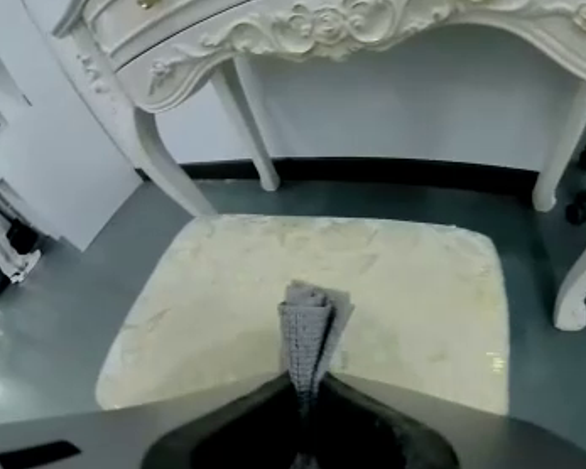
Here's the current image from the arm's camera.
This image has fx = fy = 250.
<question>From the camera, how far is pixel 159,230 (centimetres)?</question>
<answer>The camera is 113.1cm from pixel 159,230.</answer>
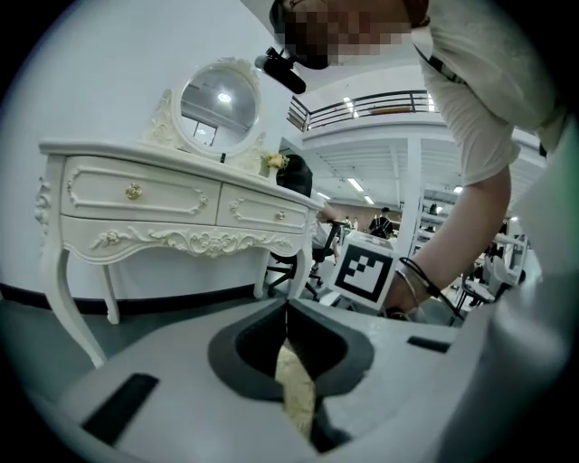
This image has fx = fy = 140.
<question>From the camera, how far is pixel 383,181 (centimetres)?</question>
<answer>The camera is 392.2cm from pixel 383,181.</answer>
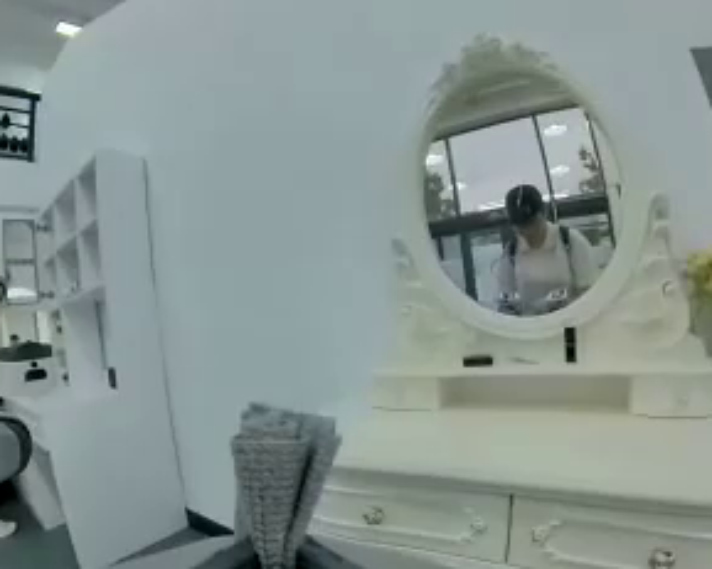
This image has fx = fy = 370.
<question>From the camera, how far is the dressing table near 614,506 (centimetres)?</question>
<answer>The camera is 37.2cm from the dressing table near 614,506.</answer>
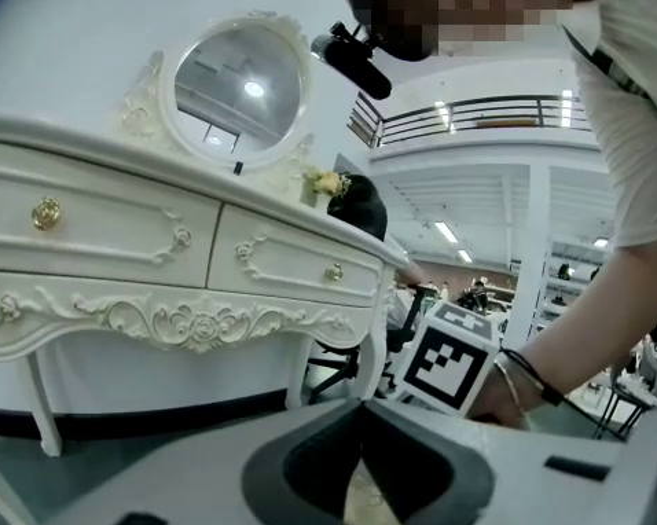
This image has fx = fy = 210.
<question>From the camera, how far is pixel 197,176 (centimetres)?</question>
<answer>The camera is 23.3cm from pixel 197,176.</answer>
